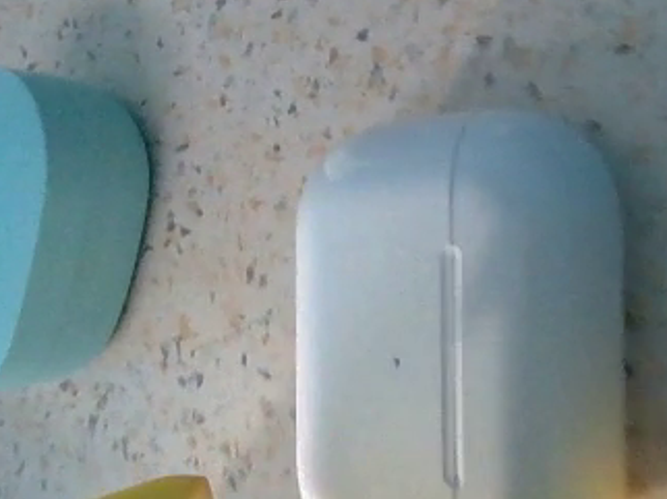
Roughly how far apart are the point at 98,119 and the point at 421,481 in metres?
0.090

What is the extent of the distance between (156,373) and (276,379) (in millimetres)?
31

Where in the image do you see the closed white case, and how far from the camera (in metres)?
(458,355), 0.089 metres

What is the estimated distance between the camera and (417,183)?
0.094 meters

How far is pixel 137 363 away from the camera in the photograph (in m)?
0.161

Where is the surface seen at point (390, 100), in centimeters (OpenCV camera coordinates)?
(0.9, -2.3, 12.2)

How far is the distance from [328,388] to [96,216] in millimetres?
63

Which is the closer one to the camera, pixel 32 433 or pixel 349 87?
pixel 349 87

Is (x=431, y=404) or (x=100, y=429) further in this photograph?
(x=100, y=429)

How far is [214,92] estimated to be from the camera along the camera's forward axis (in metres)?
0.148

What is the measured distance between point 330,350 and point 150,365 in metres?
0.066

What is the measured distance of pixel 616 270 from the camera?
0.089 m

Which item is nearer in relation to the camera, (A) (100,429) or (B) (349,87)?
(B) (349,87)

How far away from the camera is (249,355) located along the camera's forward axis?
142 millimetres

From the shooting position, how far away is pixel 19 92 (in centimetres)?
14.4

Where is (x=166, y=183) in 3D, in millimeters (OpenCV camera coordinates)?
(-30, -12, 156)

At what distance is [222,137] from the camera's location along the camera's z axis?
146 millimetres

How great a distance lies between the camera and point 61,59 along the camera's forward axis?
179 millimetres
